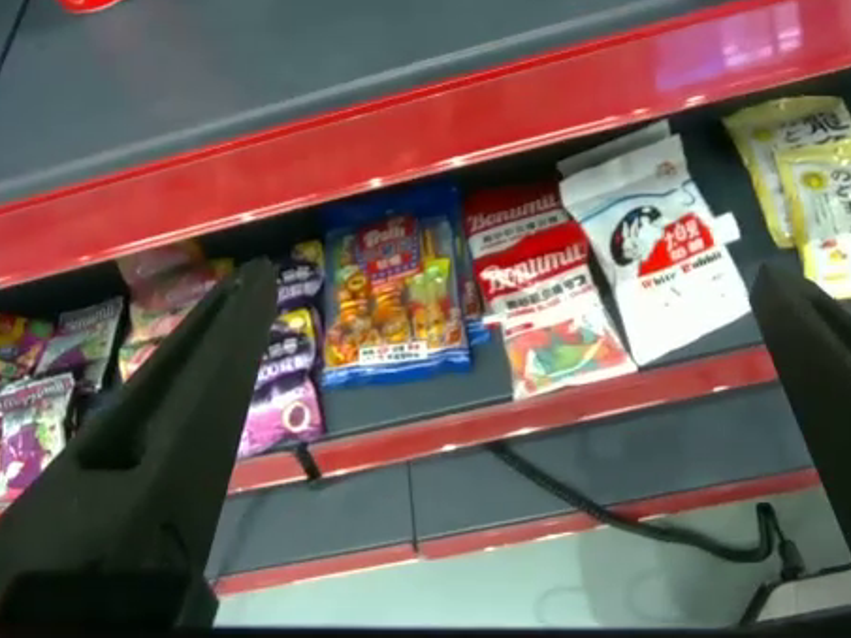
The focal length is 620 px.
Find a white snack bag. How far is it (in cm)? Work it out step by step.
Location: (633, 202)
Endpoints: (623, 156), (704, 334)
Apparent size = √((704 − 623)² + (334 − 156)²) = 196 px
True size ≈ 20.8 cm
Distance from the camera = focal length × true size / apparent size = 620 × 20.8 / 196 = 65.8 cm
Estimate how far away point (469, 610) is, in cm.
102.4
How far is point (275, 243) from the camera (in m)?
0.780
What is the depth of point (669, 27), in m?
0.262
